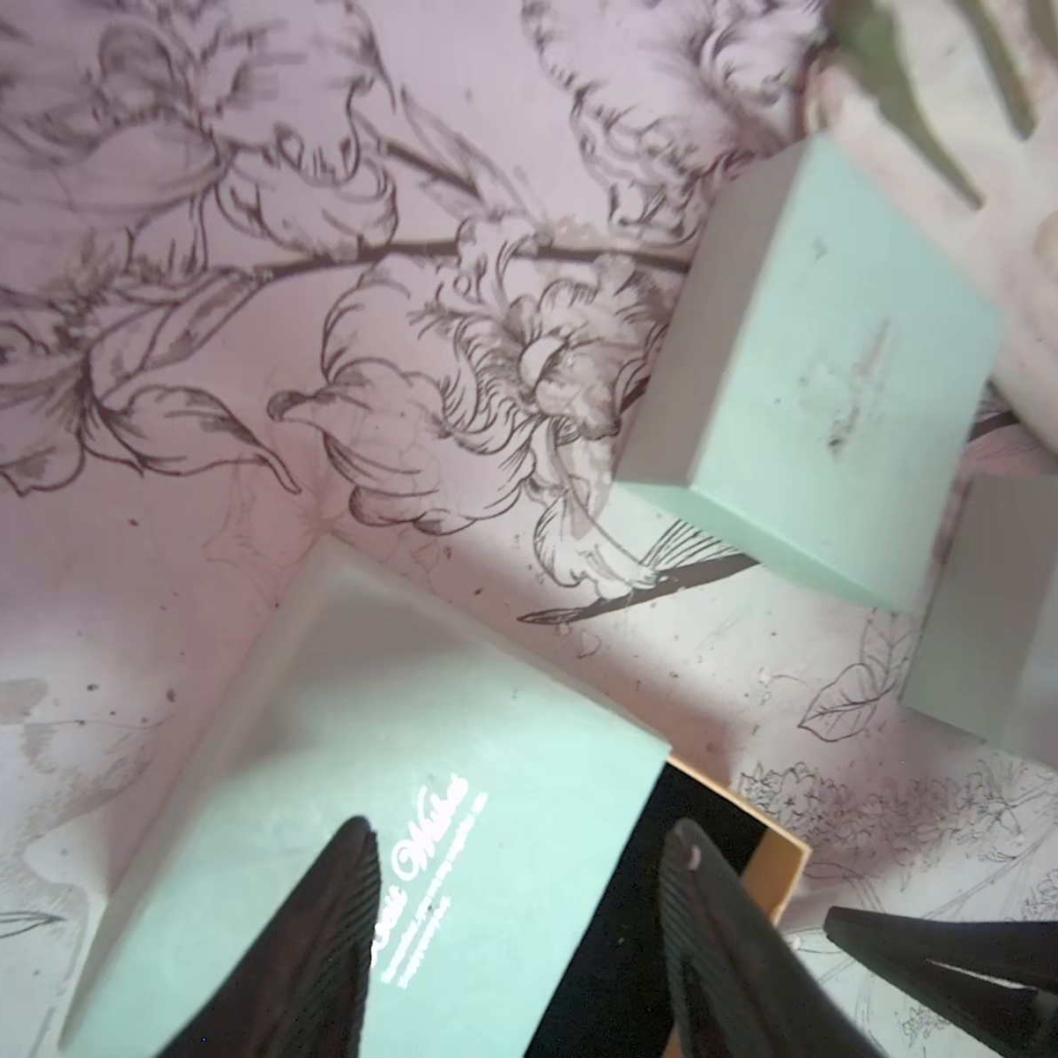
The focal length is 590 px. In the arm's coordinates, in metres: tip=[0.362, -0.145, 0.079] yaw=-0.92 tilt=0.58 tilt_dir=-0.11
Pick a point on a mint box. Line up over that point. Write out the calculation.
Mint box: at (831, 343)
Going straight down, the gripper lands at: (461, 769)
Error right in the image ≈ 0.101 m
Error up in the image ≈ 0.090 m
Image right, in the arm's axes = (cos(yaw), sin(yaw)) = (cos(-0.92), sin(-0.92)) = (0.606, -0.796)
Image up, in the arm's axes = (-sin(yaw), cos(yaw)) = (0.796, 0.606)
Move = error right × image right + error up × image up = 0.101 × (0.606, -0.796) + 0.090 × (0.796, 0.606) = (0.133, -0.026) m
Goal = tip + move = (0.362, -0.145) + (0.133, -0.026) = (0.495, -0.171) m
Length of the move = √(0.133² + (-0.026)²) = 0.136 m
Already lined up (within 0.02 m)? 0.136 ≥ 0.02, so no
